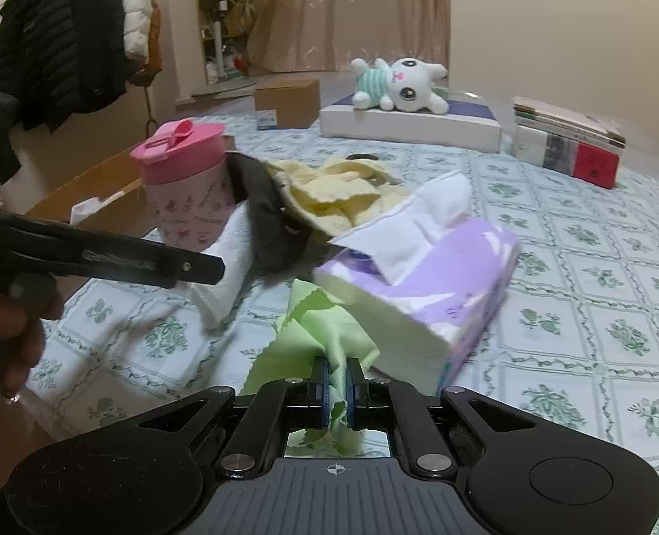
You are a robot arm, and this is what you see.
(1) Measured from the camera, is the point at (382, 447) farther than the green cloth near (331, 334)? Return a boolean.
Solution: true
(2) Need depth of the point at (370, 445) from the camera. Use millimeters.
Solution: About 173 millimeters.
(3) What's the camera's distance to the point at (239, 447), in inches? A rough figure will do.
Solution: Close to 2 inches.
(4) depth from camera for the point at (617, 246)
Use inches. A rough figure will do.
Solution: That's 12 inches.
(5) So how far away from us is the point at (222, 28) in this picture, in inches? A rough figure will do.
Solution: Around 60 inches.
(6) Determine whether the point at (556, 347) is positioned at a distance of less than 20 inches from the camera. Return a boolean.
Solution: true
